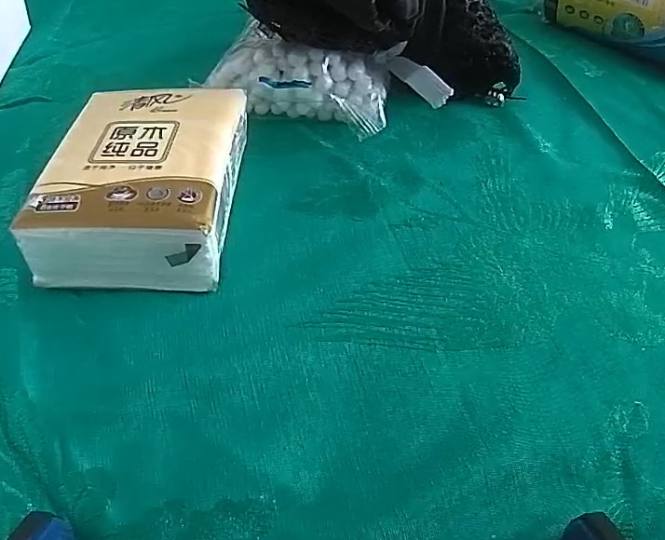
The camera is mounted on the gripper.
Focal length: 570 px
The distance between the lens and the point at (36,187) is 14.2 cm.
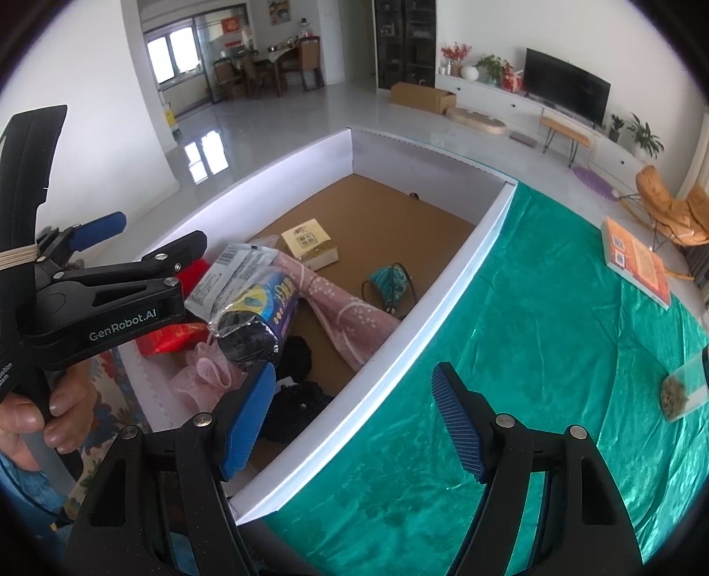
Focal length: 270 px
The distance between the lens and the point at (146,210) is 149.4 cm.
